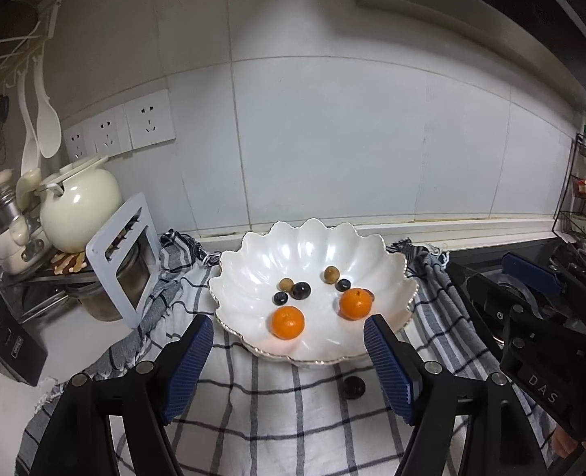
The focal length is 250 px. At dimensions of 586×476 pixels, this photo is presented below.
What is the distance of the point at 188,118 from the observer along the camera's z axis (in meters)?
0.351

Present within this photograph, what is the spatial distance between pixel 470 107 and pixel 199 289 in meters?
0.632

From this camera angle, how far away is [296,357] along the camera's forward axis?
278mm

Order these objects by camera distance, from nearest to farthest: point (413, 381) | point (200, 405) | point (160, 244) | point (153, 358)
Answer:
1. point (413, 381)
2. point (200, 405)
3. point (153, 358)
4. point (160, 244)

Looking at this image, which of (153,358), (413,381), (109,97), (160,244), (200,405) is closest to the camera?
(413,381)

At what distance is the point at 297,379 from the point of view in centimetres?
26.9

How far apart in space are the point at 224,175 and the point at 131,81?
0.825ft

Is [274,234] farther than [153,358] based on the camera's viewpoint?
Yes

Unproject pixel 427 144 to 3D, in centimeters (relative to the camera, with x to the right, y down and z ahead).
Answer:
(25.6, -18.1, 40.5)

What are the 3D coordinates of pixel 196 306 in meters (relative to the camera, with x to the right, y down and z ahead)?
(-0.157, 0.111, 0.375)

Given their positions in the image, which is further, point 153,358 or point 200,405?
point 153,358

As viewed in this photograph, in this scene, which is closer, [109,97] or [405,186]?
[109,97]

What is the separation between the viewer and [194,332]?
9.5cm

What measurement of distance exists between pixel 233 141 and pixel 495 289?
0.397 meters

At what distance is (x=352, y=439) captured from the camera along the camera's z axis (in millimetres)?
198

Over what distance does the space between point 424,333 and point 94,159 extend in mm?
552

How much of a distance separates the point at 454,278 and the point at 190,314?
1.394 feet

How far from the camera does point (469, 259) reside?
1.407ft

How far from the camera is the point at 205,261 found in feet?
1.444

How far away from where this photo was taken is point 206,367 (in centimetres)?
28.2

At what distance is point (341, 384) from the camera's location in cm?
26.0

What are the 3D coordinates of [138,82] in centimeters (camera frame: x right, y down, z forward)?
(-25.6, -26.6, 29.8)

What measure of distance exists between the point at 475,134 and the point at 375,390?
0.516 meters
